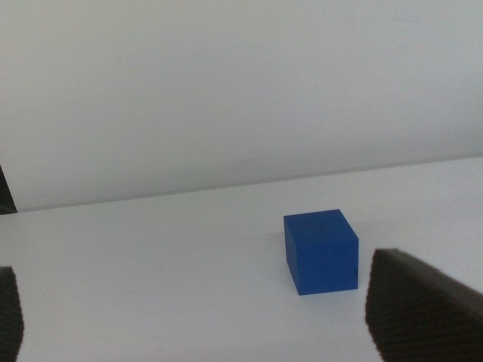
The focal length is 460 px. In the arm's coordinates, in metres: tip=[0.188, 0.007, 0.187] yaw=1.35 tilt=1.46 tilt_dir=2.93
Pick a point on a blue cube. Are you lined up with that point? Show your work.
Blue cube: at (321, 240)
Spot straight below the gripper: below the image
Offset right in the image ≈ 0.101 m
Offset up in the image ≈ 0.215 m
Image right, in the arm's axes = (cos(yaw), sin(yaw)) = (cos(1.35), sin(1.35)) = (0.219, 0.976)
Image up, in the arm's axes = (-sin(yaw), cos(yaw)) = (-0.976, 0.219)
Move = offset right × image right + offset up × image up = 0.101 × (0.219, 0.976) + 0.215 × (-0.976, 0.219) = (-0.188, 0.146) m
New position = tip + move = (0.188, 0.007) + (-0.188, 0.146) = (0.000, 0.153) m
Distance to move = √((-0.188)² + 0.146²) = 0.238 m
Lined up (within 0.02 m)? 0.238 ≥ 0.02, so no
